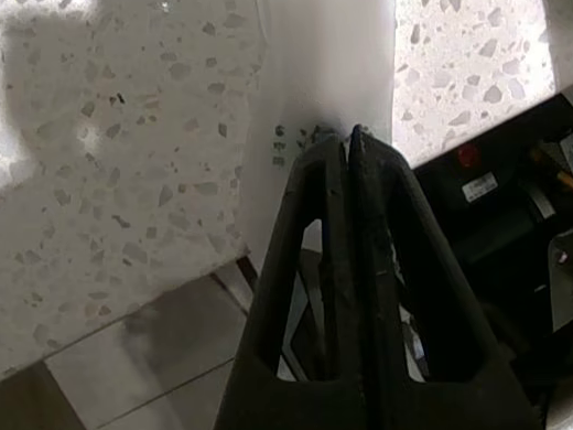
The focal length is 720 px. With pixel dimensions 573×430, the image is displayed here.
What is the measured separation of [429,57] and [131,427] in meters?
1.086

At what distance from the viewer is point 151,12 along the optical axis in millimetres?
162

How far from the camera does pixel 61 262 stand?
0.172 meters

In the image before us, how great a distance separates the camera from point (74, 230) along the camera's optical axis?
171 millimetres

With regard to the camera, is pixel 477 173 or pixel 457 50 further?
pixel 477 173

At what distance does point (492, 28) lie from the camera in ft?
0.570

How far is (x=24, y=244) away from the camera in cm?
17.0

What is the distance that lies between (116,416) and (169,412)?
8.3 cm

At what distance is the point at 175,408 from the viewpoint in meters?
1.158

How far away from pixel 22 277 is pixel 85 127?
3.9 centimetres

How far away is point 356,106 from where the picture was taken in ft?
0.511

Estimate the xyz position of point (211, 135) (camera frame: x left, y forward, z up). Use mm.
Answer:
(18, 170, 19)

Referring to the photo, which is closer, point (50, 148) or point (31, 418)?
point (50, 148)

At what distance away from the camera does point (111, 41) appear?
0.533 feet

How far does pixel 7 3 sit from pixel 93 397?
1.061 m

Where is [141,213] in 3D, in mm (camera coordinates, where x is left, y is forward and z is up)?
(35, 172, 1)

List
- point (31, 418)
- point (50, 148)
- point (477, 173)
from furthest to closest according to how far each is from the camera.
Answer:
point (31, 418) > point (477, 173) > point (50, 148)

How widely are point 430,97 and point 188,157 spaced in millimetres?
61

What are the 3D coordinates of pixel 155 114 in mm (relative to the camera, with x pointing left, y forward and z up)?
(31, 167, 24)

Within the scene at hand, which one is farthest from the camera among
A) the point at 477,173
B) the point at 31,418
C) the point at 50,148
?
the point at 31,418

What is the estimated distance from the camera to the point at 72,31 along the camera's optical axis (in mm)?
161
